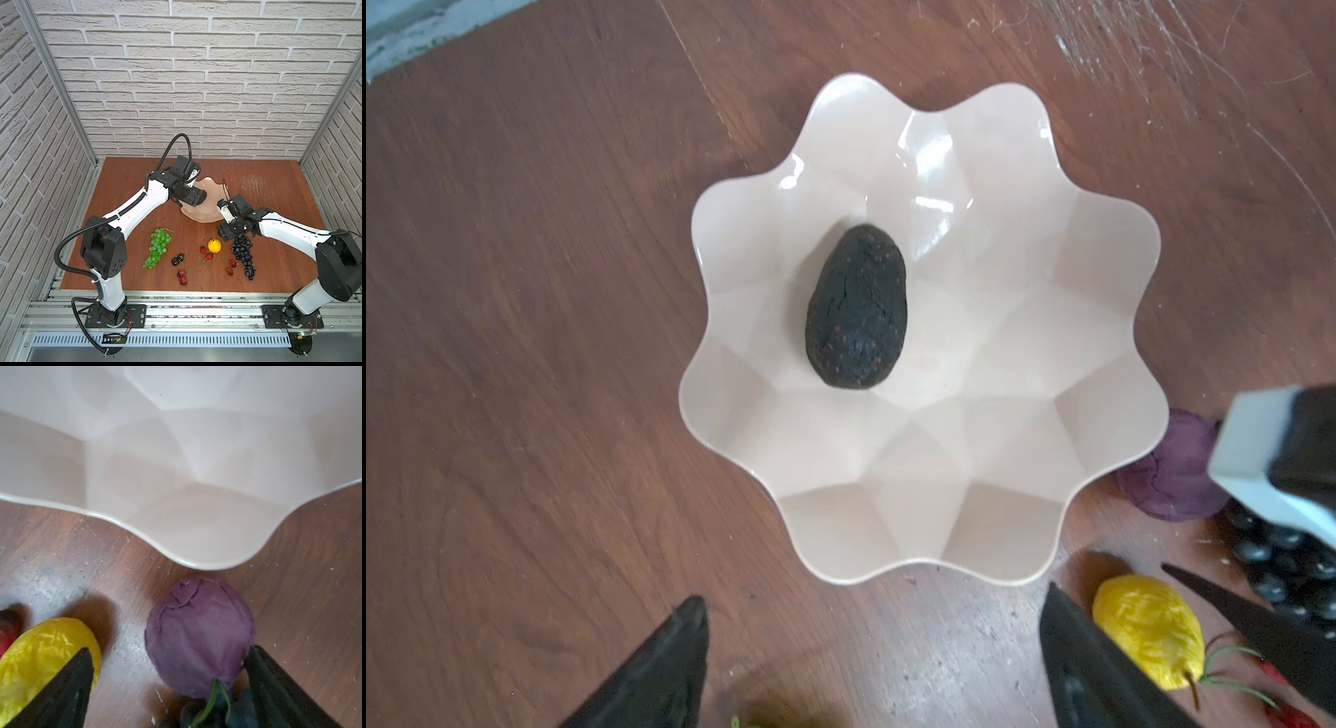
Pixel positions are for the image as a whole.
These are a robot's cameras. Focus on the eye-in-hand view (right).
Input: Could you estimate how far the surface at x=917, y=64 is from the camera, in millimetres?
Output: 289 millimetres
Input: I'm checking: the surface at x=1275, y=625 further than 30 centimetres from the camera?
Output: no
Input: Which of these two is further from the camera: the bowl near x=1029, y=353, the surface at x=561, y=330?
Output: the surface at x=561, y=330
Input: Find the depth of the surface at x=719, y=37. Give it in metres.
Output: 0.30 metres
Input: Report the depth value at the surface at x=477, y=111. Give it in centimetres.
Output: 29 centimetres
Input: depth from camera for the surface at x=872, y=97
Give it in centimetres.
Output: 24 centimetres
